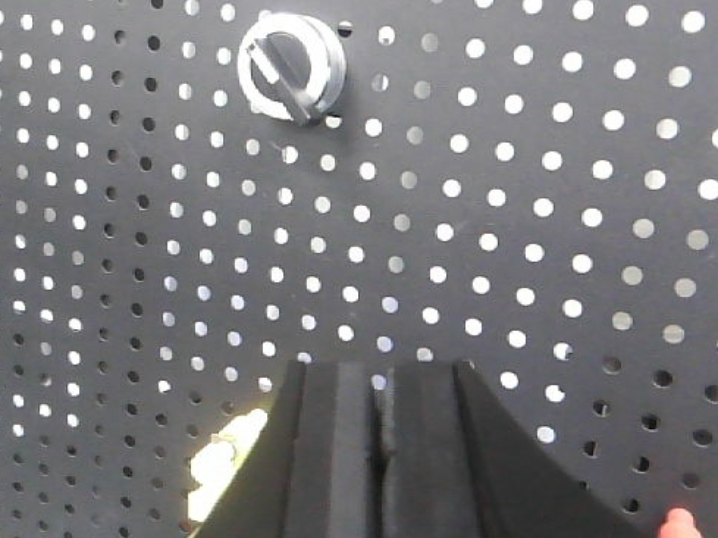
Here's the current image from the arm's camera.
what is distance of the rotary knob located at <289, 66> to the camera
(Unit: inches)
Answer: 10.2 in
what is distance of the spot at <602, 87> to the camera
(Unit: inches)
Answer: 9.1 in
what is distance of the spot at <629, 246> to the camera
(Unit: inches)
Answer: 9.5 in
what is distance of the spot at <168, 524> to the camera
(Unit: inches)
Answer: 13.7 in
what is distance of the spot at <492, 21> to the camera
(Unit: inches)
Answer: 9.4 in
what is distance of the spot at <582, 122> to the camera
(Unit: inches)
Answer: 9.3 in
